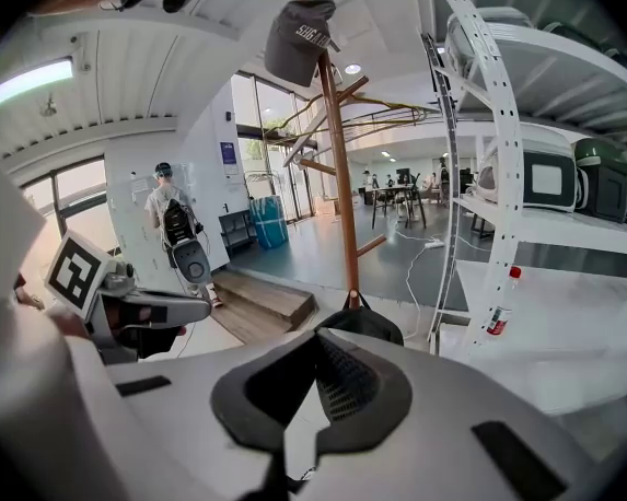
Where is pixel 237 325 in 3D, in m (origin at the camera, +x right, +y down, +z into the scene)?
(-0.731, 0.721, 1.434)

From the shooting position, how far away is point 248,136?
338.2 centimetres

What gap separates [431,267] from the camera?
1.378m

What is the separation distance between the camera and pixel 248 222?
327.5cm

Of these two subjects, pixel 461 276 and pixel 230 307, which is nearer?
pixel 461 276

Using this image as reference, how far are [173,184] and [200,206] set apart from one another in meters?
0.560

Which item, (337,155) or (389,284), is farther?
(389,284)

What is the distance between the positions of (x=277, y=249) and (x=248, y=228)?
1022mm

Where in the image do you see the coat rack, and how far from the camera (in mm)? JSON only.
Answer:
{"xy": [341, 195], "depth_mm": 381}

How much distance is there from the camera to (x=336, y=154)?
0.352 meters

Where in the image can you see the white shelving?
(504,195)

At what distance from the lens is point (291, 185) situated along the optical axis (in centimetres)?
452.9

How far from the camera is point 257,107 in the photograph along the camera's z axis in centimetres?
345.5

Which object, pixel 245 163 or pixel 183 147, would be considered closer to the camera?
pixel 183 147

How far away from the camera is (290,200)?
453.5 cm

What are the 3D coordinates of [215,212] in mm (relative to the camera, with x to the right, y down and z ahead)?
(-1721, -660, 2615)

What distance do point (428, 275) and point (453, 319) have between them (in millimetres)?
469

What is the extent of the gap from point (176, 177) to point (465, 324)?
3.816m

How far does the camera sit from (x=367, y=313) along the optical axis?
0.431 metres
